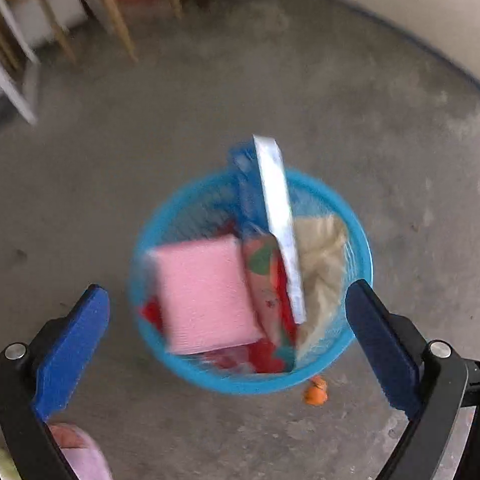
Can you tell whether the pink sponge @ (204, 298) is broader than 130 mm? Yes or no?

no

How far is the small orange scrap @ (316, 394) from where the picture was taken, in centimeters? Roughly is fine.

Around 37 cm.

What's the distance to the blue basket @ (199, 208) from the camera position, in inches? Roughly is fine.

Somewhere near 14 in.

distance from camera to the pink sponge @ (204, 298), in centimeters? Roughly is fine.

Somewhere near 26 cm.

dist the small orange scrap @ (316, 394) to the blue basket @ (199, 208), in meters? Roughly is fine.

Around 0.31 m.

